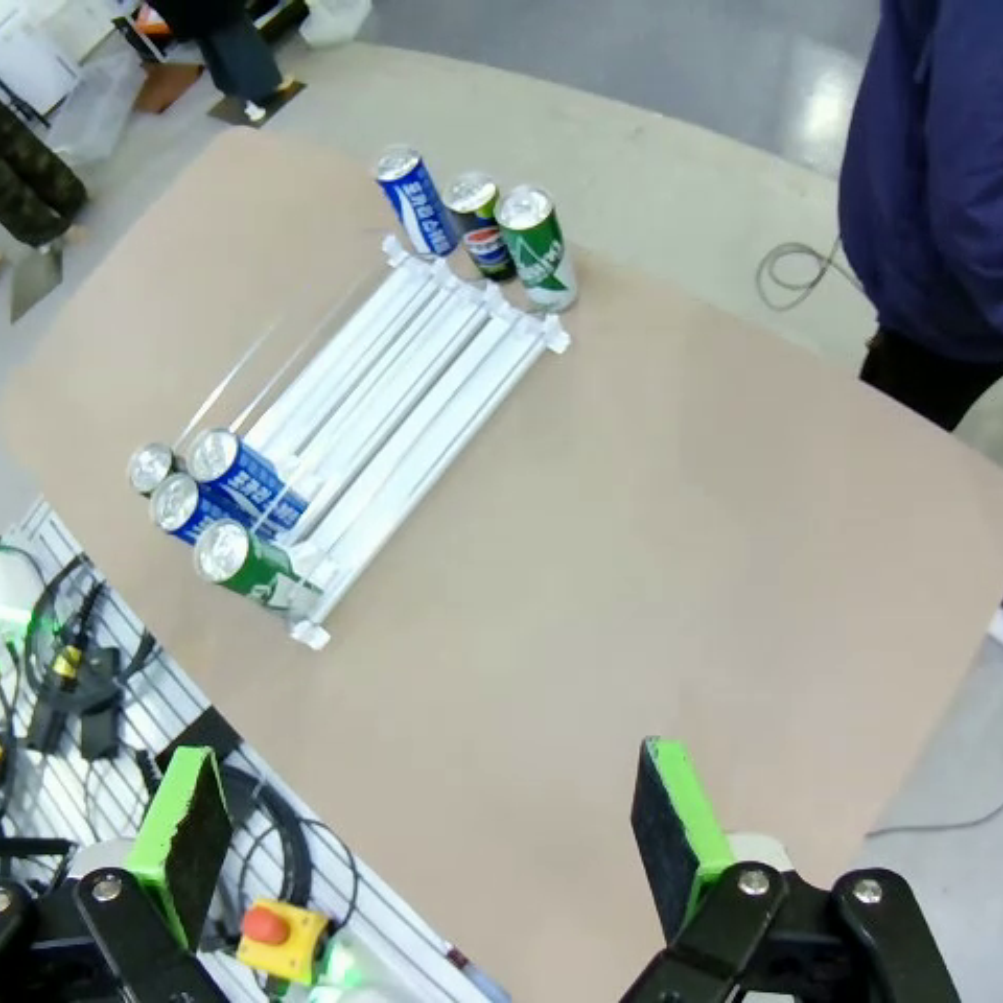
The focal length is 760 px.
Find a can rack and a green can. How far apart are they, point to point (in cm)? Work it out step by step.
Can rack: at (377, 416), depth ≈ 74.9 cm
Green can: at (232, 558), depth ≈ 58.2 cm
Offset in the image plane ≈ 16.6 cm
Depth offset = 74.9 − 58.2 = 16.7 cm
Total distance = √(offset in the image plane² + depth offset²) = √(16.6² + 16.7²) = 23.5 cm
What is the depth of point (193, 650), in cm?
73.9
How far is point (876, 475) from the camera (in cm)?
57.8
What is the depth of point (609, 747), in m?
0.580
